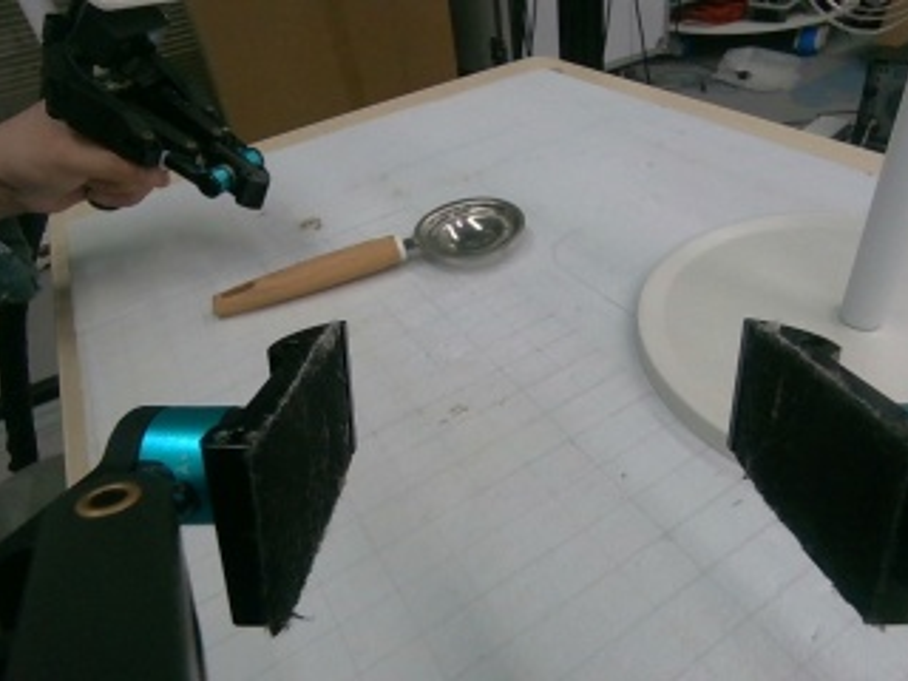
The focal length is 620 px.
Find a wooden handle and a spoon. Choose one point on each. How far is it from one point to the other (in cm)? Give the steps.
Wooden handle: at (373, 256), depth ≈ 38.6 cm
Spoon: at (469, 228), depth ≈ 40.8 cm
Difference across the image ≈ 6.4 cm
Depth difference = 40.8 - 38.6 = 2.2 cm
Straight-line distance = √(difference across the image² + depth difference²) = √(6.4² + 2.2²) = 6.8 cm
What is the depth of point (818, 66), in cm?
241.9
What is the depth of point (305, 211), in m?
0.486
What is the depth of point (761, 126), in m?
0.506
